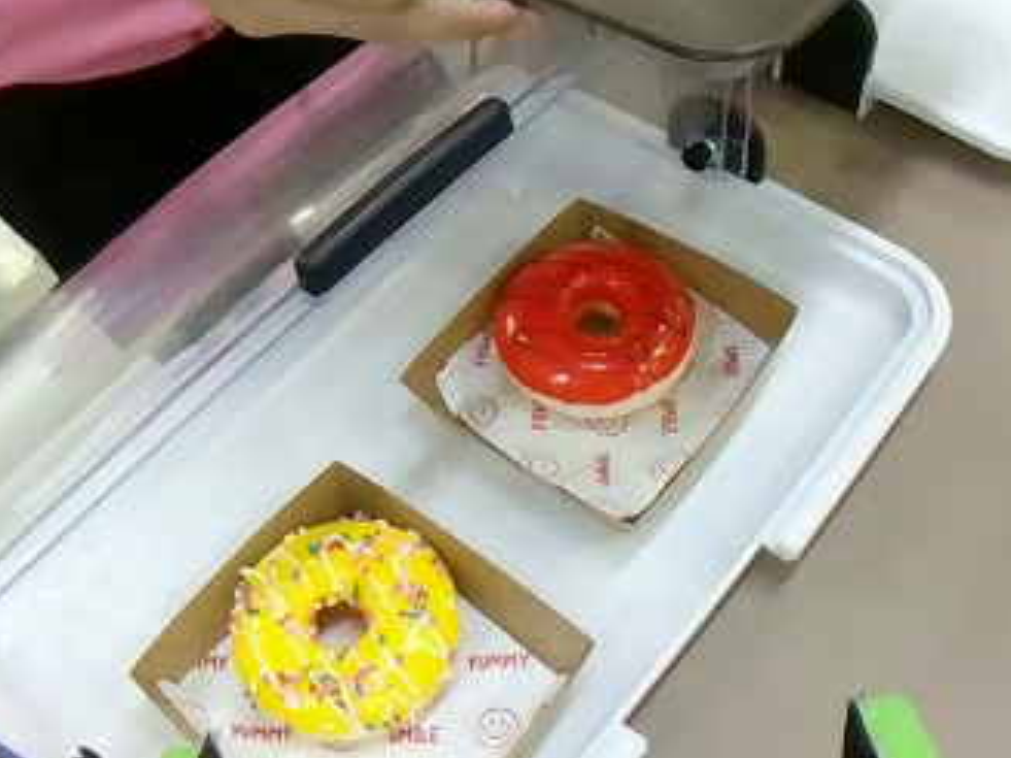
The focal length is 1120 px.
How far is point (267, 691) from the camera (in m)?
0.423
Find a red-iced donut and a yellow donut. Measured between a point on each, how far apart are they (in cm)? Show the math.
Red-iced donut: pixel (592, 323), depth ≈ 51.7 cm
Yellow donut: pixel (372, 570), depth ≈ 44.4 cm
Gap in the image plane ≈ 14.0 cm
Depth gap = 51.7 - 44.4 = 7.3 cm
Distance = sqrt(gap in the image plane^2 + depth gap^2) = sqrt(14.0^2 + 7.3^2) = 15.8 cm
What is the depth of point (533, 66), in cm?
39.2
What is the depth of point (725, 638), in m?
0.460
